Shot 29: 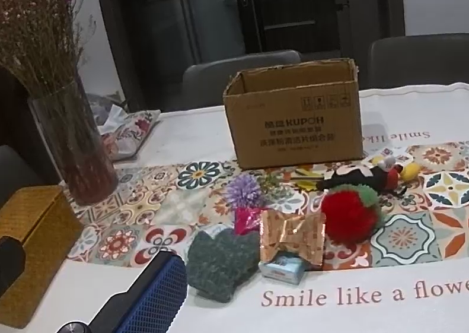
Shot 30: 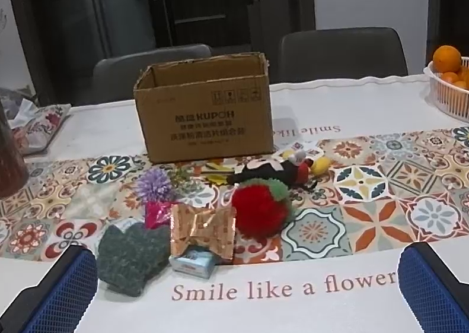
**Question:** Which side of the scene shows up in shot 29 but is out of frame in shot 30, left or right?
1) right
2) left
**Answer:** 2

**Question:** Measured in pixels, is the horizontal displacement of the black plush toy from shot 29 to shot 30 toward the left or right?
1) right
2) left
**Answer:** 2

